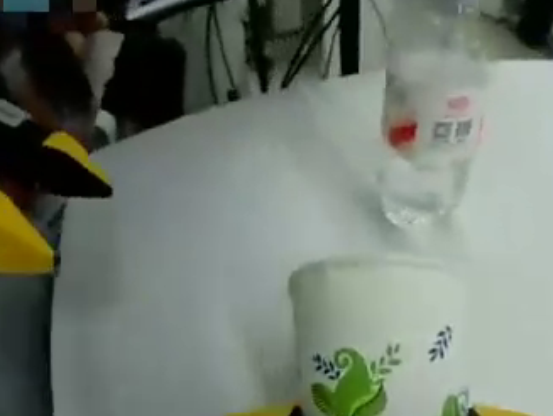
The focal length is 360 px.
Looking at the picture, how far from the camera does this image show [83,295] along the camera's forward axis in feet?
0.799

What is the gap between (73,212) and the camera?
31.7 centimetres

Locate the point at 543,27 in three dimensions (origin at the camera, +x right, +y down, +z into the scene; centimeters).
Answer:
(196.9, -152.9, 199.2)

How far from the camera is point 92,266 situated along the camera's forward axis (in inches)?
10.34

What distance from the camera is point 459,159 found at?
7.26 inches

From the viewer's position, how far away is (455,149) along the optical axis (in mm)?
178

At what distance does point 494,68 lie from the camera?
42.2 centimetres

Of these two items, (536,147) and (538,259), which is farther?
(536,147)

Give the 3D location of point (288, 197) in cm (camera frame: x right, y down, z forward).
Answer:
(0.9, -0.8, 27.9)

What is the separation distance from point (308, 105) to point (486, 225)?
0.225 meters

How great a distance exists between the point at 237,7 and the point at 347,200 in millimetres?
1379

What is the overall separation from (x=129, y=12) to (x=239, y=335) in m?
0.307

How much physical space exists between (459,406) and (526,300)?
14.9 centimetres

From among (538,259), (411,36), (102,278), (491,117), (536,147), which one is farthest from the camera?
(491,117)

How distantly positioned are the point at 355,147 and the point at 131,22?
250 mm

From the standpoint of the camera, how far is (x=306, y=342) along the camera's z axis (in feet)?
0.310

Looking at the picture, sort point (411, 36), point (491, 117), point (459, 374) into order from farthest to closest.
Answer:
1. point (491, 117)
2. point (411, 36)
3. point (459, 374)

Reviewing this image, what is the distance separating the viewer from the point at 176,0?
0.302 metres

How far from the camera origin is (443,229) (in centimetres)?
23.3

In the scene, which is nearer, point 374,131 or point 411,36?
point 411,36

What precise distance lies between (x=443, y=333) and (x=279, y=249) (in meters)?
0.166

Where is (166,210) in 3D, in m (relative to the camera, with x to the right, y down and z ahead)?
(-0.093, 0.001, 0.292)

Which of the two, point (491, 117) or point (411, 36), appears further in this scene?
point (491, 117)
